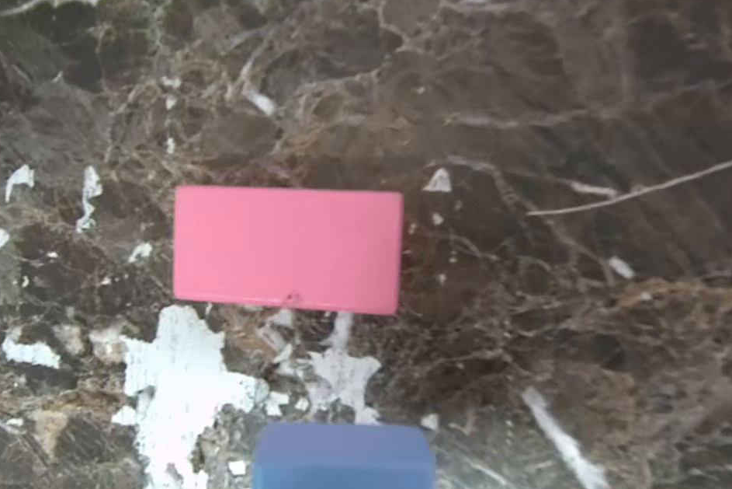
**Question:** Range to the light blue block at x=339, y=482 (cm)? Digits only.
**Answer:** 8

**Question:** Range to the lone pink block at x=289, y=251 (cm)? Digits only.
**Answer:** 13

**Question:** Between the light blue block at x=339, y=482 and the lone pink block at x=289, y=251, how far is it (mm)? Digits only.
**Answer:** 65

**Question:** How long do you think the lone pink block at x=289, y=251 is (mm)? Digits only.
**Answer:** 60

